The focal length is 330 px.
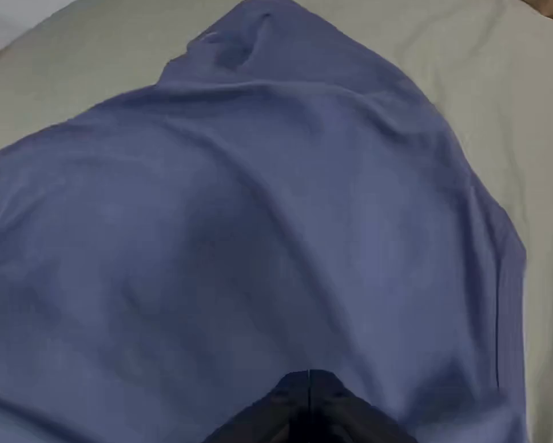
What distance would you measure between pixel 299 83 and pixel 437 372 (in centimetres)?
23.0

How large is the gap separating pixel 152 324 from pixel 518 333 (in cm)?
21.1

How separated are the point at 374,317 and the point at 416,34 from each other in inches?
11.36

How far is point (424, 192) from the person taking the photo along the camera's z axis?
0.194 m

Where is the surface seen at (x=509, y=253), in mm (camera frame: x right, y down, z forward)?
(137, 17, 158)

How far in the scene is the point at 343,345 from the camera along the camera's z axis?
0.519 feet

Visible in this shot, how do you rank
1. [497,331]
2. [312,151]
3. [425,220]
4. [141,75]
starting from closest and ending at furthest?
1. [497,331]
2. [425,220]
3. [312,151]
4. [141,75]

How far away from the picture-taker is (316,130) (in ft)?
0.746

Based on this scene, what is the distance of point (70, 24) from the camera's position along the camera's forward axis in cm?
56.9

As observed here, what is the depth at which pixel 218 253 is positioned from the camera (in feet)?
0.645

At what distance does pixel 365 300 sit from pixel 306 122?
13.5 cm

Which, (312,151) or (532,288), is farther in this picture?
(312,151)

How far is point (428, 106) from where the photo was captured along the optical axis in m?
0.223

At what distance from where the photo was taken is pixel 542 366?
4.84 inches

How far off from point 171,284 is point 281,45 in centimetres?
23.9

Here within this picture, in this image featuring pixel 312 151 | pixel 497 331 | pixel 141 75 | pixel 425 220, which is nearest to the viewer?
pixel 497 331

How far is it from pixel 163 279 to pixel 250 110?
0.141 meters

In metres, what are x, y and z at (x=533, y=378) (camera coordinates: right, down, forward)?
(0.135, 0.082, 0.121)

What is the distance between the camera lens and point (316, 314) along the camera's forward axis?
0.169 meters

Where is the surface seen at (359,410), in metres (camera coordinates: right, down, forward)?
(0.021, 0.050, 0.074)

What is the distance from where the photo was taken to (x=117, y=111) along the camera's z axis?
268 mm

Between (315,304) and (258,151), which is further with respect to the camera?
(258,151)

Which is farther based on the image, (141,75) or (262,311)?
(141,75)
